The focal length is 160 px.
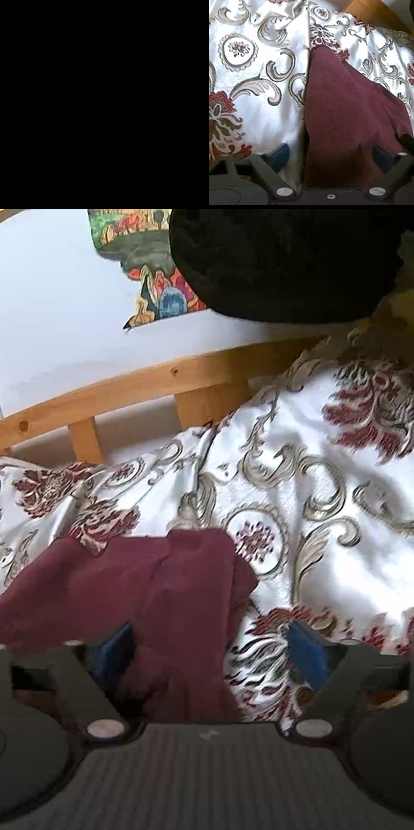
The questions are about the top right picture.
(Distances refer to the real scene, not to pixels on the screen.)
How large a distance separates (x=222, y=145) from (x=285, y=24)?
0.247 m

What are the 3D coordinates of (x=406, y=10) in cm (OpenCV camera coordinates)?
(39.1, -40.7, 49.9)

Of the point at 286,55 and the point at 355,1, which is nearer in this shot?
the point at 286,55

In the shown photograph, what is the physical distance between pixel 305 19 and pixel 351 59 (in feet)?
0.441

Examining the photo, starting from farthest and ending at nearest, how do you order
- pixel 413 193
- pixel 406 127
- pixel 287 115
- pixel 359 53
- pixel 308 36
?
1. pixel 359 53
2. pixel 308 36
3. pixel 406 127
4. pixel 287 115
5. pixel 413 193

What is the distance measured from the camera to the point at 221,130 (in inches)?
6.00

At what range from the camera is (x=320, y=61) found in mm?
231

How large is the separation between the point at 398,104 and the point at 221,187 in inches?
11.02

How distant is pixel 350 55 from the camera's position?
329mm

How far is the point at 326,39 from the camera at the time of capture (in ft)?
1.027

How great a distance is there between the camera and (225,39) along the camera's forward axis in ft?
0.649

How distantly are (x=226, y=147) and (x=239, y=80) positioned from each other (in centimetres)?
9.0

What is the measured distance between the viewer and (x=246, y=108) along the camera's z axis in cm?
18.3

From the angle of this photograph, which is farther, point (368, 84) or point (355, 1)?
point (355, 1)

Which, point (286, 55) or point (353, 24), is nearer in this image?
point (286, 55)

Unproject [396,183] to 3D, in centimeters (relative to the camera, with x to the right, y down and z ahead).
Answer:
(3.9, 3.8, 5.9)

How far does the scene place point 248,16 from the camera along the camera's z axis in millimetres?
255

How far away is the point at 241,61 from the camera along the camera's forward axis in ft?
0.661

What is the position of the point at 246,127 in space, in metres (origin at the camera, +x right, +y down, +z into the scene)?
(-0.075, 0.028, 0.169)

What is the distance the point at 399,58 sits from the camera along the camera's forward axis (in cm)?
39.8

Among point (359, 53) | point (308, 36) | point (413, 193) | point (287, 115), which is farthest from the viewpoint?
point (359, 53)

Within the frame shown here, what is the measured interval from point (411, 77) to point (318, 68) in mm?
328

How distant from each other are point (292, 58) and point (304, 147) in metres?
0.145
